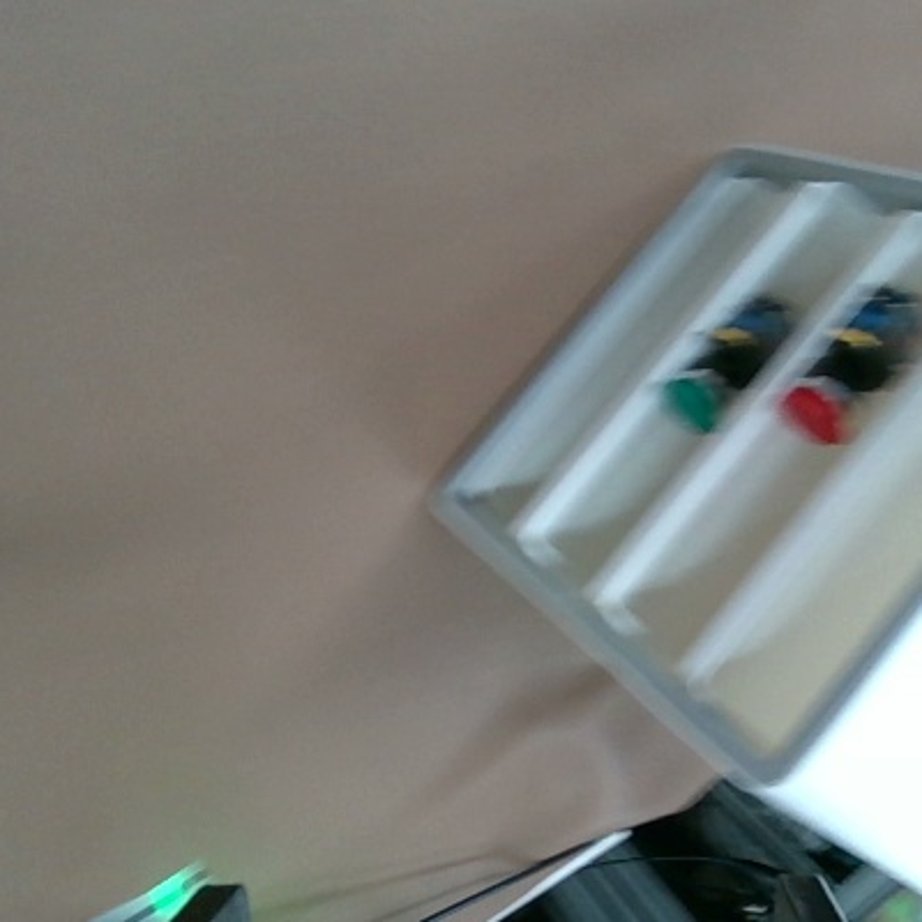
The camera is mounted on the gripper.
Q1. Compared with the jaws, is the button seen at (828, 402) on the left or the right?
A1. right

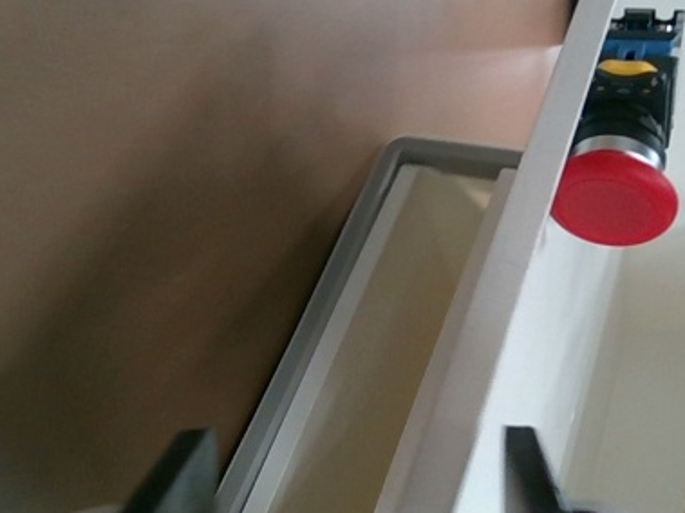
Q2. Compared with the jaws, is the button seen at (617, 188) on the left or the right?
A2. right

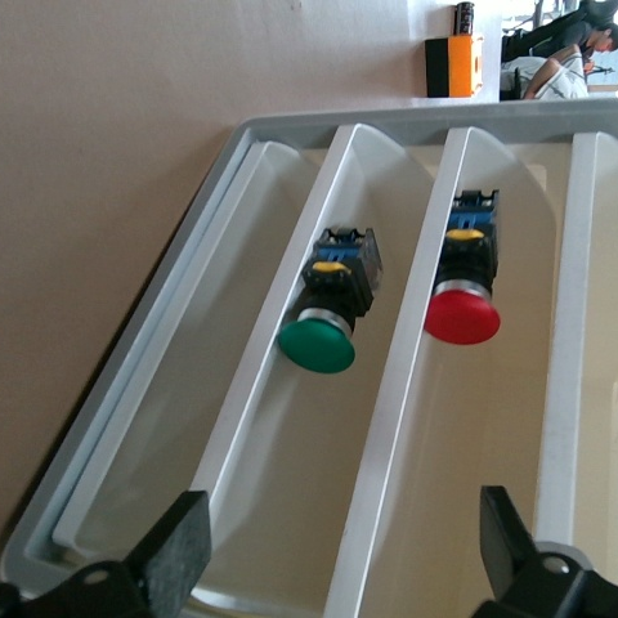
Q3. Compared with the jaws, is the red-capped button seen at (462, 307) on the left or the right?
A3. right

